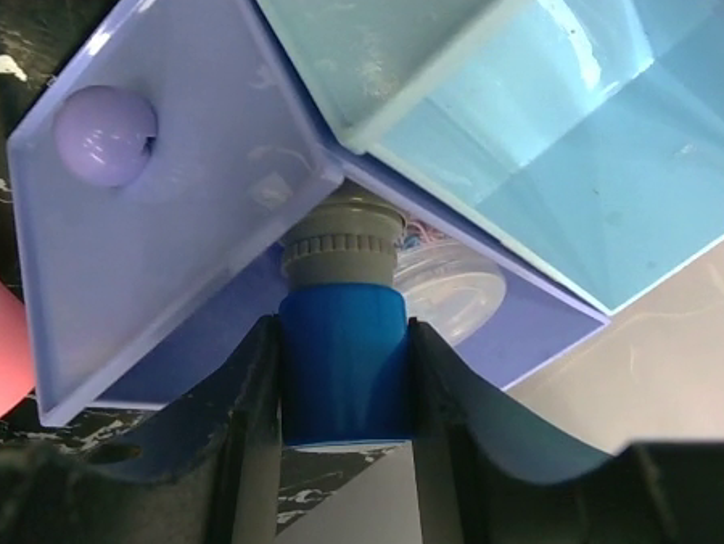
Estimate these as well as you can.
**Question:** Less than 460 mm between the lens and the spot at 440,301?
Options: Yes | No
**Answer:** Yes

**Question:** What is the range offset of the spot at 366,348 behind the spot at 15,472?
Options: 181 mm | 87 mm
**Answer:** 87 mm

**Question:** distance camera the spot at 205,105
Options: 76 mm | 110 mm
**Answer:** 110 mm

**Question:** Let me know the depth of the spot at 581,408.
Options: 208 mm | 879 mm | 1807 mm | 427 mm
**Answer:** 427 mm

